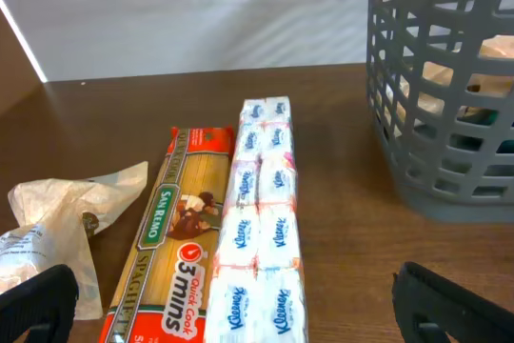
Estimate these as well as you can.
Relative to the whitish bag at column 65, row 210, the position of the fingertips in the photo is lower.
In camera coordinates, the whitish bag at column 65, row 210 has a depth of 0.279 m.
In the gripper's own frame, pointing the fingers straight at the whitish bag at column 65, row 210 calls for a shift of 0.163 m left and 0.081 m down.
